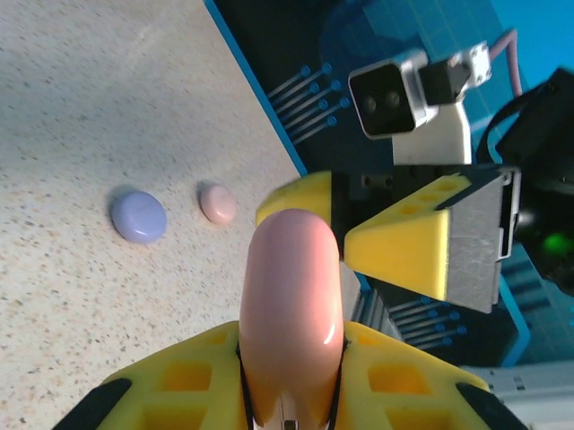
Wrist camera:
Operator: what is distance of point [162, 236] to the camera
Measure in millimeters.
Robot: Roughly 320 millimetres
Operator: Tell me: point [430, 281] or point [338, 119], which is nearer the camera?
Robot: Point [430, 281]
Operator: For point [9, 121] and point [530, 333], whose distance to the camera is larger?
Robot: Point [530, 333]
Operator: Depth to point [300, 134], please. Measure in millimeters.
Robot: Roughly 730 millimetres
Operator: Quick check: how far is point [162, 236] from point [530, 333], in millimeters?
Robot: Roughly 746 millimetres
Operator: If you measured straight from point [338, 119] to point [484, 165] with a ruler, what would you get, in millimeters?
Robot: Roughly 557 millimetres
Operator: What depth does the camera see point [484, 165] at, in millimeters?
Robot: Roughly 163 millimetres
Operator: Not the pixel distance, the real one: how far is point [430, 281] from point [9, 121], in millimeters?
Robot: Roughly 311 millimetres
